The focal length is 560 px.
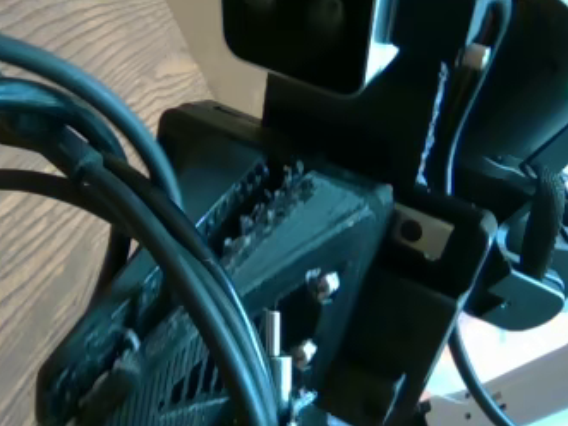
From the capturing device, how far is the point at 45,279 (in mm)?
321

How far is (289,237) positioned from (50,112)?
5.7cm

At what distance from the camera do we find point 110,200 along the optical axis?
0.292 ft

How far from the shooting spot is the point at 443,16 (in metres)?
0.121

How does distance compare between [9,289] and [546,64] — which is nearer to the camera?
[546,64]

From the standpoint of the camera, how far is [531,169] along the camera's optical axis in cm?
22.7

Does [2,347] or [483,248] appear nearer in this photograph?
[483,248]

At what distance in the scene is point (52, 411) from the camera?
94mm

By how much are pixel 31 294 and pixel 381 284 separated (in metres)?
0.226

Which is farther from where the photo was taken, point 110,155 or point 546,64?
point 546,64

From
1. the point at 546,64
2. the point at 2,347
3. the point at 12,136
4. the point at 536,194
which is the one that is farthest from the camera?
the point at 2,347

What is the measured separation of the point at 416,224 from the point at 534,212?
0.100 metres

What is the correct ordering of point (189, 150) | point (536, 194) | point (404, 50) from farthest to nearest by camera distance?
point (536, 194), point (189, 150), point (404, 50)

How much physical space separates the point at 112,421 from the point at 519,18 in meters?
0.174

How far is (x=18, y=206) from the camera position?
0.323m

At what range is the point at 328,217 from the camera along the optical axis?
130mm

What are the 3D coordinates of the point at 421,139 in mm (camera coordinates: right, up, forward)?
(36, 19, 147)

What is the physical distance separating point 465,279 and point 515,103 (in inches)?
3.38

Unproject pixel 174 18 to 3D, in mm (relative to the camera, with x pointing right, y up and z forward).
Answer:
(-171, 303, 876)

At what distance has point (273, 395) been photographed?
85mm

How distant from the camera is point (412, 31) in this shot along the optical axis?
0.416 feet

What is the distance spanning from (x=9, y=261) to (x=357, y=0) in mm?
250

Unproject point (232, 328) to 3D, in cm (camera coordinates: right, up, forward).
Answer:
(-0.8, -1.8, 8.5)
